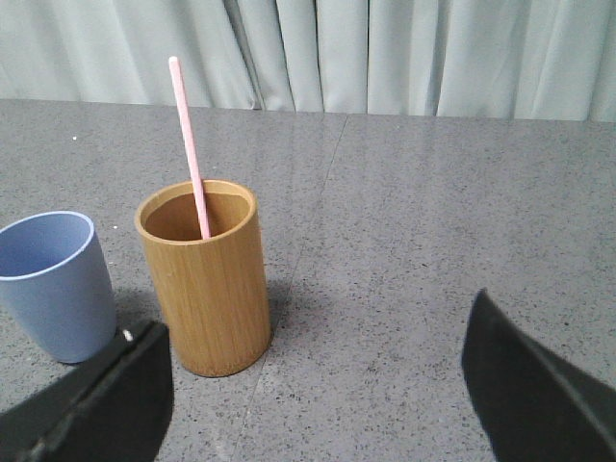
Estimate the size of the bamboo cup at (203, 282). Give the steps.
Physical span ≈ 12.9 cm
Endpoints: (195, 207), (214, 375)
Apparent span = sqrt((214 - 195)^2 + (375 - 207)^2) = 169 px
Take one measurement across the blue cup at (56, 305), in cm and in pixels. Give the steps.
Physical span ≈ 11.8 cm
Endpoints: (40, 213), (67, 362)
Apparent span = sqrt((67 - 40)^2 + (362 - 213)^2) = 151 px
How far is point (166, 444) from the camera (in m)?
0.326
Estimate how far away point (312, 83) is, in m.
0.759
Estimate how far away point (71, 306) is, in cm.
34.4
